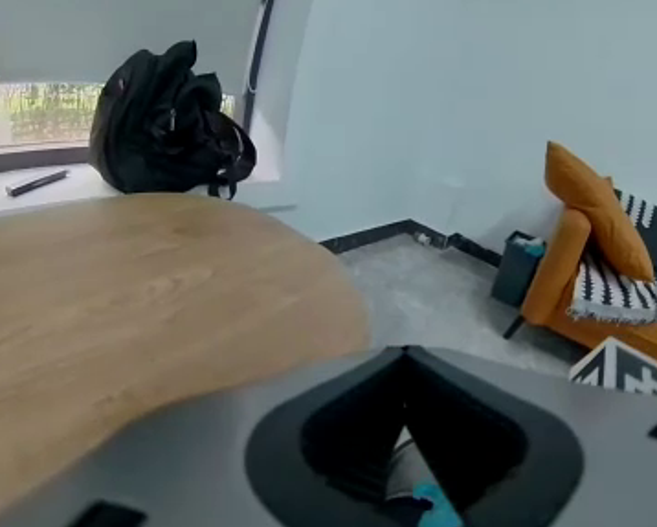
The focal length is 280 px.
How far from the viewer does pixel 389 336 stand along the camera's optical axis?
0.90 metres

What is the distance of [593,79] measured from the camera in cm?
71.5

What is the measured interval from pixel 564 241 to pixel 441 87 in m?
1.02

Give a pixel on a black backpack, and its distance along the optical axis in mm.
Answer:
(167, 123), 535 mm

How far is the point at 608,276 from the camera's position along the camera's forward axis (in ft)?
2.03

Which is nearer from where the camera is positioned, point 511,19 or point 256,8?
point 256,8

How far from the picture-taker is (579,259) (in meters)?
0.64

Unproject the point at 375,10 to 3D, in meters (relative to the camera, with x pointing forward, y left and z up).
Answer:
(0.713, -0.115, 0.873)

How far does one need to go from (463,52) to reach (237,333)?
5.476 feet

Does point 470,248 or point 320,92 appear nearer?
point 320,92

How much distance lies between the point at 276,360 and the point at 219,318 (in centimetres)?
7.0

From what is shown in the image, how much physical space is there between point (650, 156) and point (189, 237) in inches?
65.78

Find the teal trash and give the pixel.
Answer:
[437, 509]

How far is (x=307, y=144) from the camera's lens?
882mm

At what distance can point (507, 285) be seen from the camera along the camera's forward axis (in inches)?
42.85

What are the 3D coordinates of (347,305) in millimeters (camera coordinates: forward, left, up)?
(295, -19, -45)

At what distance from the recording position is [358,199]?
3.945 feet

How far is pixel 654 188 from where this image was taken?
0.67 meters
